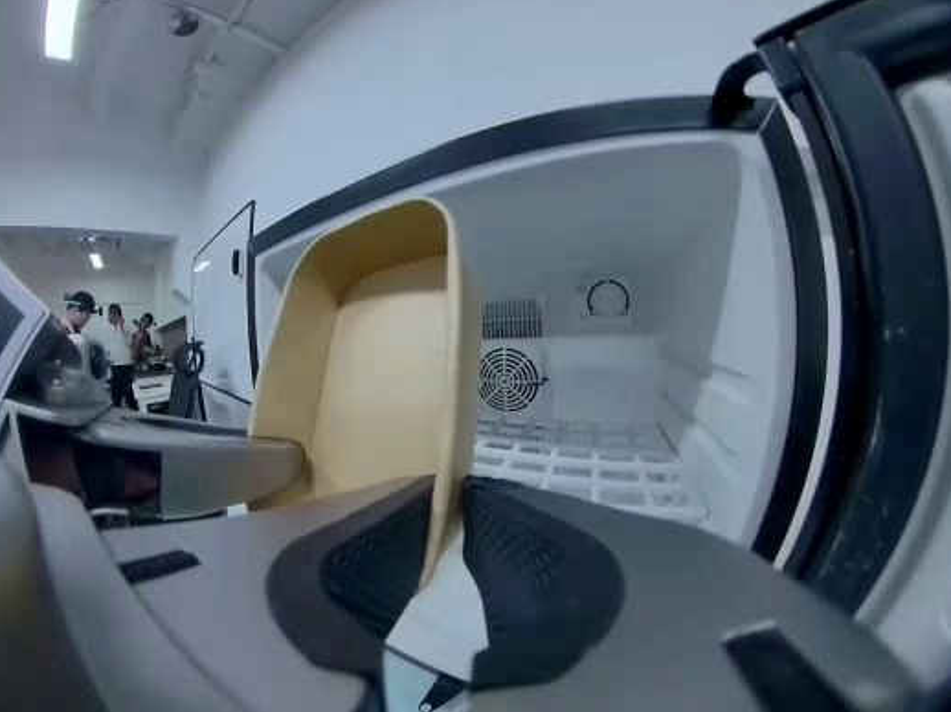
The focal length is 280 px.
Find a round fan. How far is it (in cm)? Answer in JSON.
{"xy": [507, 378], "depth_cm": 33.9}
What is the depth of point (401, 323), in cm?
15.0
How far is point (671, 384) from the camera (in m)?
0.214
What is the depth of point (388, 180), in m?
0.156
